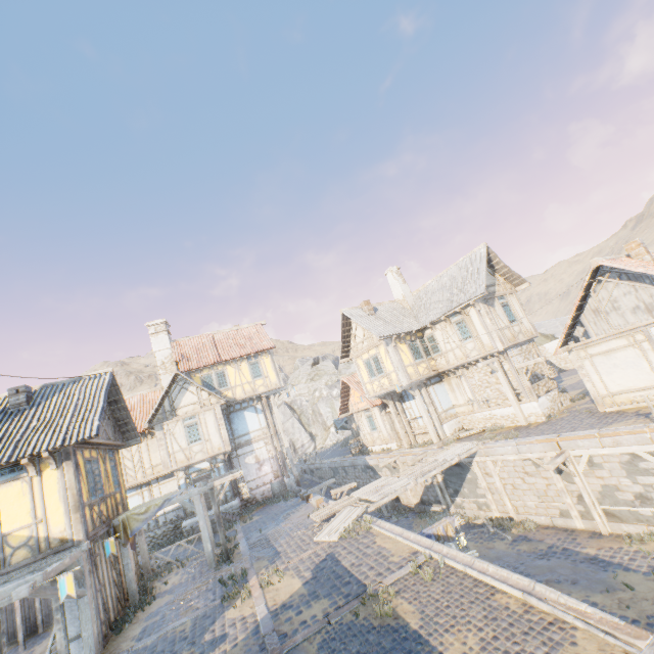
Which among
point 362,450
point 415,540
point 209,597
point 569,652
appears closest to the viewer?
point 569,652

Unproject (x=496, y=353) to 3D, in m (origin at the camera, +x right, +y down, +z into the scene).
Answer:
(9.16, 1.41, 17.72)

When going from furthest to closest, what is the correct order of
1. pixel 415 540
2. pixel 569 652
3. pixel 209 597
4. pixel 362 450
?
pixel 362 450, pixel 209 597, pixel 415 540, pixel 569 652

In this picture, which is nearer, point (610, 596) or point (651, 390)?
point (610, 596)

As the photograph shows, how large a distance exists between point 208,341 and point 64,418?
45.9 ft

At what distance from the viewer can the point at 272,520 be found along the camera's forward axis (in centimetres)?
1661

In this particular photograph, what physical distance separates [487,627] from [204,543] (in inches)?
448

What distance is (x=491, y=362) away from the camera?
57.7 feet

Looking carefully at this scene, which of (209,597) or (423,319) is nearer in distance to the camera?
(209,597)

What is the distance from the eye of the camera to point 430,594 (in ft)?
21.8

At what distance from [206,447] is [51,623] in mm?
9587

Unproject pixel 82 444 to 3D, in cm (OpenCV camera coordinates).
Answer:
(-846, 404, 1130)

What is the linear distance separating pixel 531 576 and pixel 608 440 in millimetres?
5307

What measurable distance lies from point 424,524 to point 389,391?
797 cm

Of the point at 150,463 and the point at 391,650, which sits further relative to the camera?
the point at 150,463

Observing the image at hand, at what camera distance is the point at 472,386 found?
1978 centimetres

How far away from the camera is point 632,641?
4.25 metres

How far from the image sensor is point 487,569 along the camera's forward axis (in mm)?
6664

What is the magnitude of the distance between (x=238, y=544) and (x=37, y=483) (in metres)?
8.04

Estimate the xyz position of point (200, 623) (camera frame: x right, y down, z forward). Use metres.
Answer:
(-3.41, 8.01, 8.83)

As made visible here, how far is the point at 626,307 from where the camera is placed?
13.1 metres

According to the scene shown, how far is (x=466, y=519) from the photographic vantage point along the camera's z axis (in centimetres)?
1652

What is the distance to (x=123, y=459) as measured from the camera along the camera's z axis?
20.8 meters
